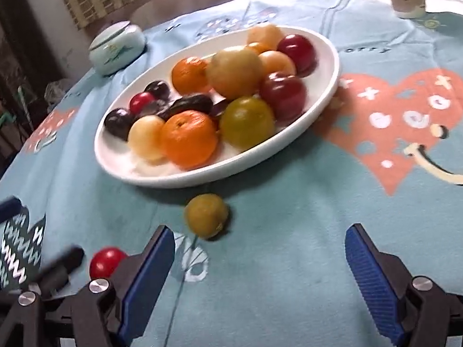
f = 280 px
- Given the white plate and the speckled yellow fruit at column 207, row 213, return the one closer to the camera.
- the speckled yellow fruit
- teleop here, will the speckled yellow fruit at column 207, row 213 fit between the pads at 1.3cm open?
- no
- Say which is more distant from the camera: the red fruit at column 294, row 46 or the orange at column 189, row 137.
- the red fruit
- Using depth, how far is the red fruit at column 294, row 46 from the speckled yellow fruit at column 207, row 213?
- 18.0cm
